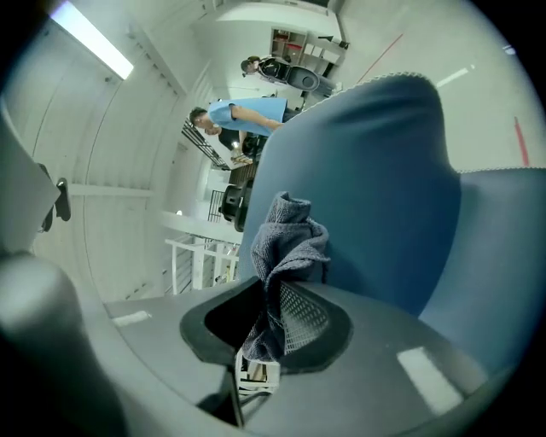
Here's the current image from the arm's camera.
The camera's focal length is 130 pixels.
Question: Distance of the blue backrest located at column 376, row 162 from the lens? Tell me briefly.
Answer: Roughly 123mm from the viewpoint.

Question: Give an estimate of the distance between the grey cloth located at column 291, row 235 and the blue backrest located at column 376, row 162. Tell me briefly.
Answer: Roughly 135mm in a straight line.

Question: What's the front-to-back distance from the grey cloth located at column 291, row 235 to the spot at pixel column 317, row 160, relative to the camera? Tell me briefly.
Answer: Roughly 38mm.

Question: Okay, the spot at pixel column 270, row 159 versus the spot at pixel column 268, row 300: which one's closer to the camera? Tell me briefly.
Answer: Should be the spot at pixel column 268, row 300.

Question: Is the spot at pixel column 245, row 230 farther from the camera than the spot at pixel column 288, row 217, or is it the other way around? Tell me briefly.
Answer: The spot at pixel column 245, row 230 is farther.

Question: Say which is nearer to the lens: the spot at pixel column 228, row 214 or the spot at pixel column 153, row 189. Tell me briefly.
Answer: That would be the spot at pixel column 228, row 214.

